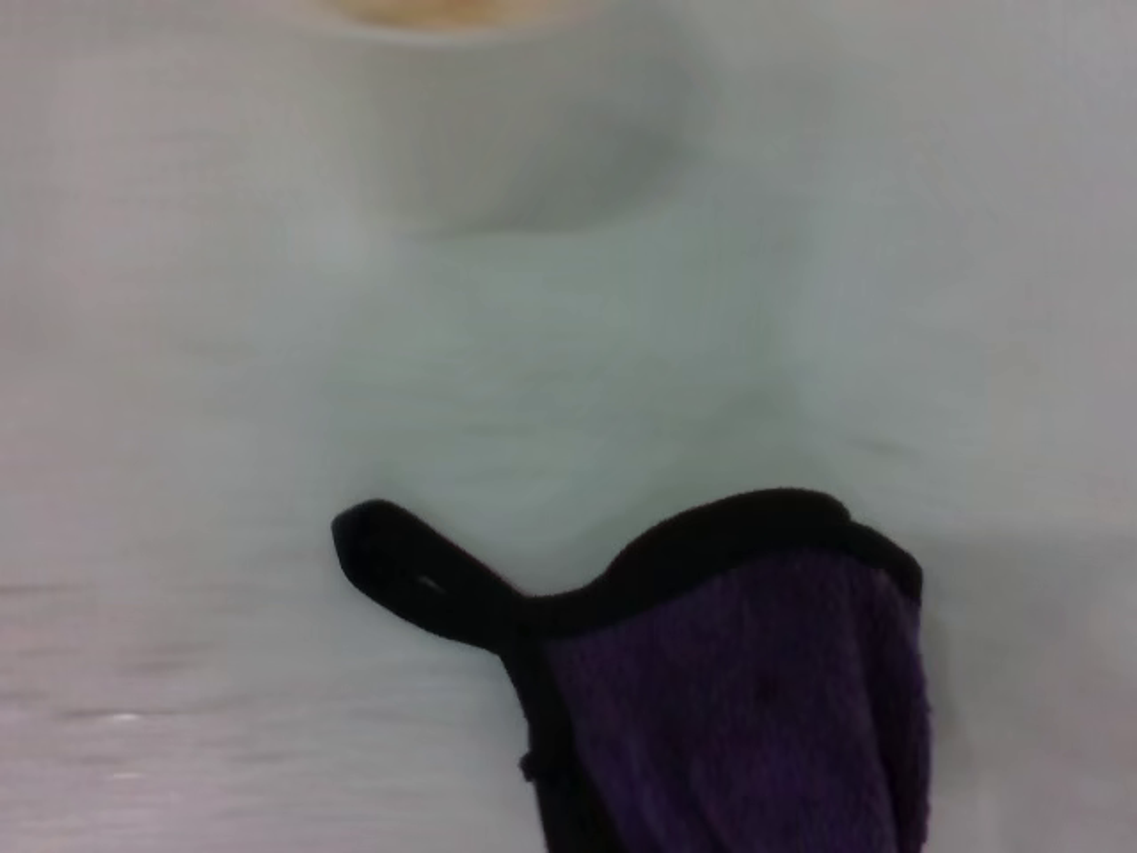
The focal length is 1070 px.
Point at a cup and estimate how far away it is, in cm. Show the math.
Location: (432, 125)
Endpoints: (276, 115), (569, 115)
Size in the image = 569 - 276 = 293 px
Real size ≈ 6.8 cm
Distance from the camera = focal length * real size / size in the image = 1070 * 6.8 / 293 = 24.8 cm
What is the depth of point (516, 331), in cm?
24.3
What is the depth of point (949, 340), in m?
0.252
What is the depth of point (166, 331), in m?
0.232
